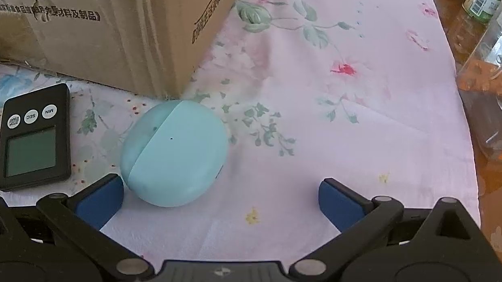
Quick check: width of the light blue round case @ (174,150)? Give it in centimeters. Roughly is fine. Approximately 4 cm
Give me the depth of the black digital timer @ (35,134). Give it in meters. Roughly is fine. Approximately 0.16 m
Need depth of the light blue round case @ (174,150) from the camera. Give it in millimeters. Approximately 128 mm
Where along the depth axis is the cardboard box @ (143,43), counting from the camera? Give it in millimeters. Approximately 138 mm
